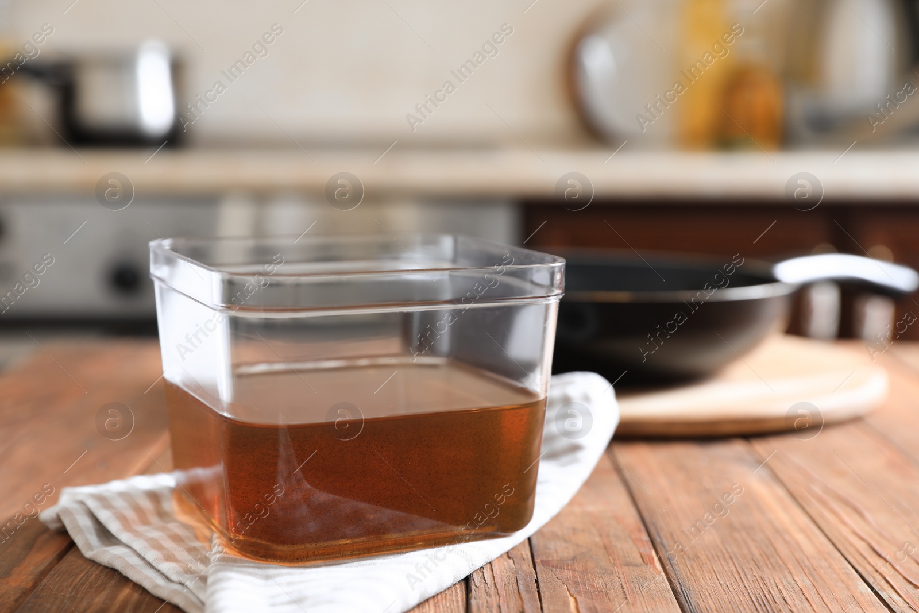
What's the camera's distance to the wooden cutting board @ [763, 393]? Use cm. No need to be exact. Digits only.
77
Depth-wise, the spot at pixel [715, 438] or the square glass container @ [356, 388]: which comes first?
square glass container @ [356, 388]
What's the z-distance of the spot at pixel [503, 436] from the camera? Use cm. No need to be exact. Digits only.
55
distance from camera to the spot at pixel [441, 492]? Use cm. No need to be exact. Digits only.
54
